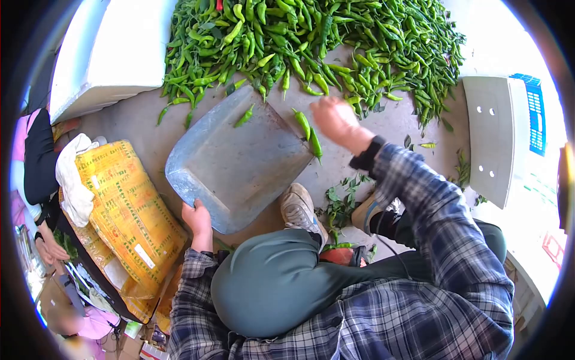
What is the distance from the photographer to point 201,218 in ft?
1.298

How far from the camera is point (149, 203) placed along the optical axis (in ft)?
1.539

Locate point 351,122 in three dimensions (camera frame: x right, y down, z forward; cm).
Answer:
(12.3, -13.2, 34.1)

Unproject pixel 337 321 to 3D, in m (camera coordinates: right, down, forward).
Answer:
(0.049, 0.139, 0.150)

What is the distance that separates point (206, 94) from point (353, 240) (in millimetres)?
681

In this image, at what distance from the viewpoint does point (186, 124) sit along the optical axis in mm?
457

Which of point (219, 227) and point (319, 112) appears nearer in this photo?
point (319, 112)

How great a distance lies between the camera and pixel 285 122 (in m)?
0.471

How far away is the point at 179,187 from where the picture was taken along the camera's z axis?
1.359 feet

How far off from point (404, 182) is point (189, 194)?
1.626 ft

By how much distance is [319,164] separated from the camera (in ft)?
1.722

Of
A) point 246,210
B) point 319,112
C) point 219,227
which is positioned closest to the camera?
point 319,112

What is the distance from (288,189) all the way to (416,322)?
1.460 ft

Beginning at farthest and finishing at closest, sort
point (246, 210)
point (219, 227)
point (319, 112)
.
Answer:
1. point (246, 210)
2. point (219, 227)
3. point (319, 112)

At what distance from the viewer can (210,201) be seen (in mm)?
508

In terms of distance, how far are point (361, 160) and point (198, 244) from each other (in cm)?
39.2

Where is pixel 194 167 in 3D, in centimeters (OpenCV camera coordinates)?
(-30.0, -6.2, 51.6)

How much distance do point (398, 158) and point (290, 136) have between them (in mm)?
297

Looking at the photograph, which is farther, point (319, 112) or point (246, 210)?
point (246, 210)

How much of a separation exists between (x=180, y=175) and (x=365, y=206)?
0.569 m

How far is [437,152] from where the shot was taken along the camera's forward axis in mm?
516

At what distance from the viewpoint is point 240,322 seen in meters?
0.155
